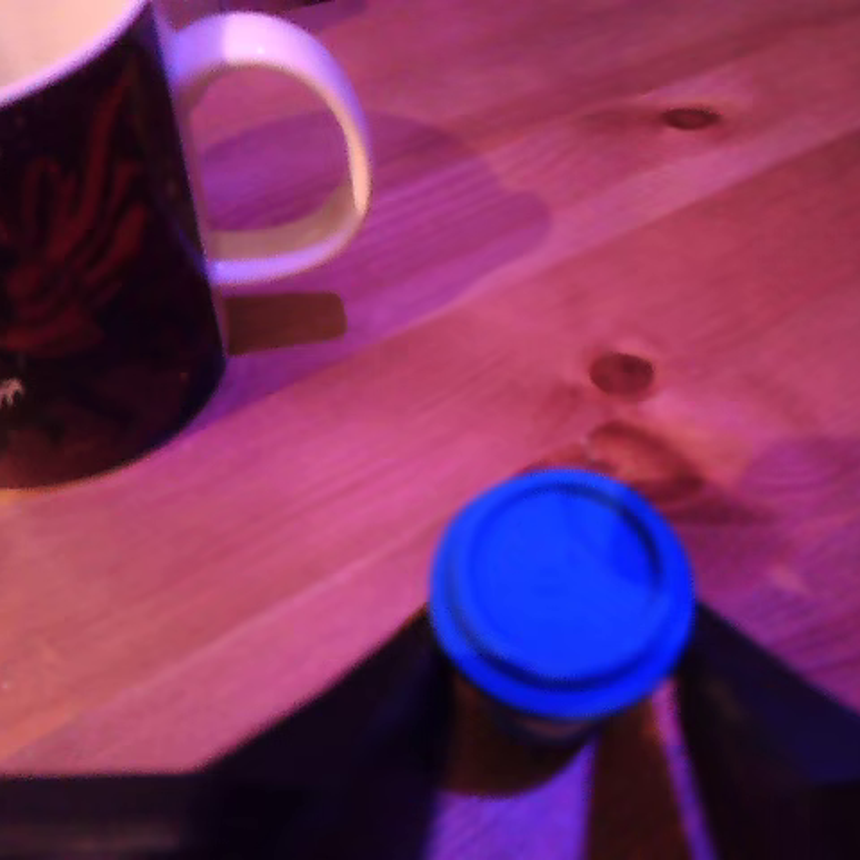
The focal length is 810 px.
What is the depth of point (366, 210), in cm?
15.6
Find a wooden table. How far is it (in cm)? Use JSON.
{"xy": [844, 321], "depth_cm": 19.9}
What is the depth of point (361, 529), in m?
0.156
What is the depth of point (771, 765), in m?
0.086
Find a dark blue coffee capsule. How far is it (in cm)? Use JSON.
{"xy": [561, 593], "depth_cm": 9.8}
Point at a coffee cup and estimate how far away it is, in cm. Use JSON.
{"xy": [60, 269], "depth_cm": 12.1}
